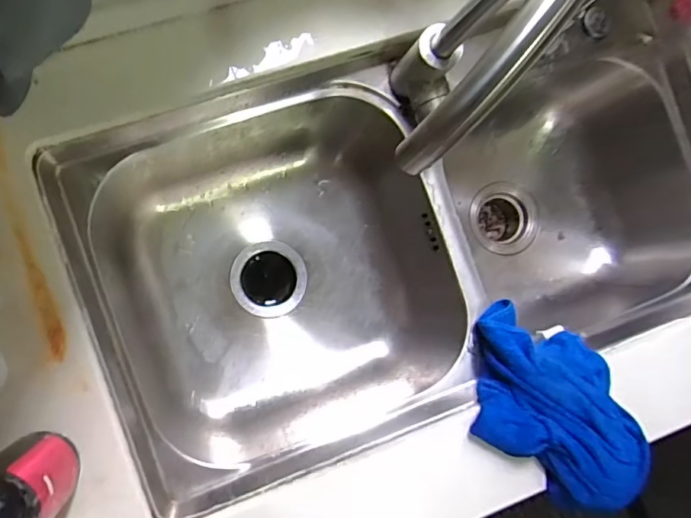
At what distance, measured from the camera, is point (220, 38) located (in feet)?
1.644

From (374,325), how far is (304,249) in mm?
149

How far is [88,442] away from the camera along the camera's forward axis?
44.8 centimetres

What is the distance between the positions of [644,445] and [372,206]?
41.6 centimetres

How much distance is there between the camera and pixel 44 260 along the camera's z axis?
0.452m

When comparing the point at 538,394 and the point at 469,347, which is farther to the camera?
the point at 469,347

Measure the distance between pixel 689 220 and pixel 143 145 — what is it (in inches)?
25.36

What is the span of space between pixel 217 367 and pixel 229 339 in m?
0.042

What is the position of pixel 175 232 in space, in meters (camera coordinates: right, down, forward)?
(-0.238, -0.037, 0.687)

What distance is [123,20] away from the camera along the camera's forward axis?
0.475 metres

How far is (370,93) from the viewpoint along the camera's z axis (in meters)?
0.583

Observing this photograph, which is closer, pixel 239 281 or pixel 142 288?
pixel 142 288

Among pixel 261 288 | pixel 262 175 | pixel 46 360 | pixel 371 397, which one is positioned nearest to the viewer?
pixel 46 360

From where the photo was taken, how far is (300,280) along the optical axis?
0.730 metres

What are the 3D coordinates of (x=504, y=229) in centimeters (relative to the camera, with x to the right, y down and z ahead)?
(23.5, -4.4, 81.5)

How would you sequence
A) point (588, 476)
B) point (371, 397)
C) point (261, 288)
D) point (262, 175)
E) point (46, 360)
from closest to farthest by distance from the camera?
point (46, 360)
point (588, 476)
point (371, 397)
point (262, 175)
point (261, 288)

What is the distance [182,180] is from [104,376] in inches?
11.42

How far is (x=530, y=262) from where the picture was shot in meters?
0.775

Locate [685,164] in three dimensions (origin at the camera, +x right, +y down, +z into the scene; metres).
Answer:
(0.397, -0.111, 0.672)

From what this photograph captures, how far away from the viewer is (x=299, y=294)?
0.730 meters

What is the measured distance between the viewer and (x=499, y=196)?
803 mm

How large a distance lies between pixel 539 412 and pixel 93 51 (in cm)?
56.7
